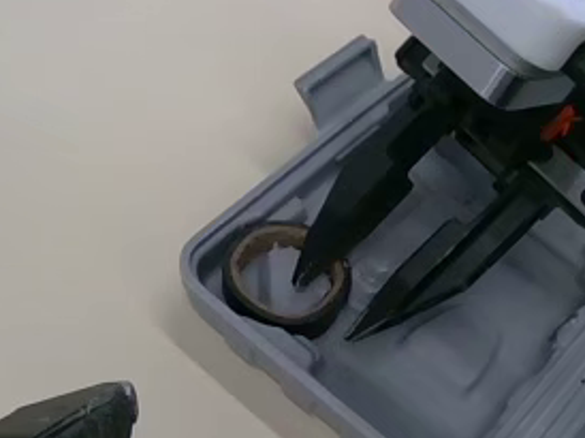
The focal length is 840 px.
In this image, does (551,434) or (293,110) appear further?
(293,110)

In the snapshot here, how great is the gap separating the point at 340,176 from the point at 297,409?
0.08 meters

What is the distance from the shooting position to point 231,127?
33.6cm

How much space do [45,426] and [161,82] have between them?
28.0cm

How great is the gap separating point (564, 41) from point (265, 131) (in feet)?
0.55

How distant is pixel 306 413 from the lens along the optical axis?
266 millimetres

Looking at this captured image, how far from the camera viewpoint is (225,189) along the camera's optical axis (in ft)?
1.04

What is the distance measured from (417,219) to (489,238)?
5.3cm

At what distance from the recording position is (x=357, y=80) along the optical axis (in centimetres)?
32.5

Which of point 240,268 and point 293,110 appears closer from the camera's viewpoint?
point 240,268

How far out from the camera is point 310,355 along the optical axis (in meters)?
0.27

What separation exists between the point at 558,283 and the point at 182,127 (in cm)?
15.4

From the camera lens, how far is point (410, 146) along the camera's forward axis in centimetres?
27.2

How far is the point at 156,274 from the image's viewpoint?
0.959ft

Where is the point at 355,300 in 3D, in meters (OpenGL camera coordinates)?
(0.022, -0.028, -0.284)

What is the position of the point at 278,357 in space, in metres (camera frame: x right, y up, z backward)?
(-0.004, -0.043, -0.259)

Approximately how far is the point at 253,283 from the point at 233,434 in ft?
0.17

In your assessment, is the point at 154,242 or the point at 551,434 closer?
the point at 551,434

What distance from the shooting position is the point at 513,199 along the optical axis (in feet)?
0.83

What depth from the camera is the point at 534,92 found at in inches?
7.75

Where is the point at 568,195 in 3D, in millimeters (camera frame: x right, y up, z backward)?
(78, 7, -233)
